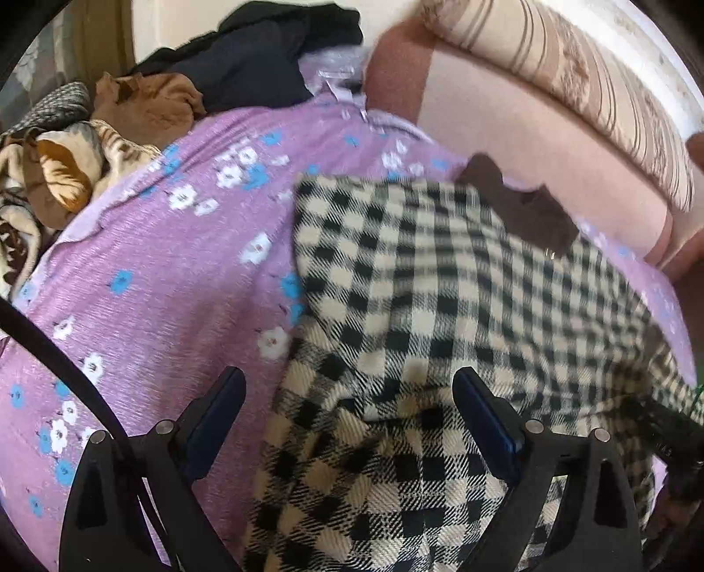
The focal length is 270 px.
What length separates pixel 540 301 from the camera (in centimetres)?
18.8

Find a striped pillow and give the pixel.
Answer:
(550, 79)

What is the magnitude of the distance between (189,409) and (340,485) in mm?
71

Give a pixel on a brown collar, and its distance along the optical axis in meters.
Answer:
(519,211), 0.247 meters

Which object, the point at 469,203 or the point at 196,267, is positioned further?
the point at 469,203

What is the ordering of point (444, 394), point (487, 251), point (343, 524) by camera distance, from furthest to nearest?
point (487, 251) → point (444, 394) → point (343, 524)

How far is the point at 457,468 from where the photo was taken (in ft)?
0.354

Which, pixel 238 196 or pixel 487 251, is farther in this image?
pixel 238 196

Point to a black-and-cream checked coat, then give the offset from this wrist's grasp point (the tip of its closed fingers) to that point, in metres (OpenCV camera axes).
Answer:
(462, 308), offset (0.064, -0.027, 0.014)

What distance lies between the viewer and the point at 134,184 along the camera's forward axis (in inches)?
7.37

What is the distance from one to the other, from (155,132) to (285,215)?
25.2cm

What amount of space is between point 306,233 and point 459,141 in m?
0.338

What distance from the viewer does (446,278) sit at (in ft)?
0.512

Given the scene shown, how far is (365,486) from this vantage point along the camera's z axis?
0.310ft

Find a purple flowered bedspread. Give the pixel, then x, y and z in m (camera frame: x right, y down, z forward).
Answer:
(154,286), at (-0.139, -0.005, 0.156)

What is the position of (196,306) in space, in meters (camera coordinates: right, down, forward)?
(-0.099, 0.008, 0.155)

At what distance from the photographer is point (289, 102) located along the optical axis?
0.291 meters

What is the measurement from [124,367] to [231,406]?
10.0 centimetres

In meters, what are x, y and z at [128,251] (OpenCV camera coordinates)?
(-0.182, -0.036, 0.166)

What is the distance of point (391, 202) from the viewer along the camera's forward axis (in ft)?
0.683

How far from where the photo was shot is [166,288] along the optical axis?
157 mm
